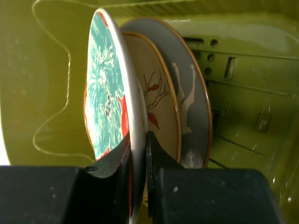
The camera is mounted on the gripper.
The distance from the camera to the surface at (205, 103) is 15.2 cm.
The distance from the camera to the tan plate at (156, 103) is 15.5 cm.
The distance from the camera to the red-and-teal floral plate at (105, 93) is 23.2 cm.
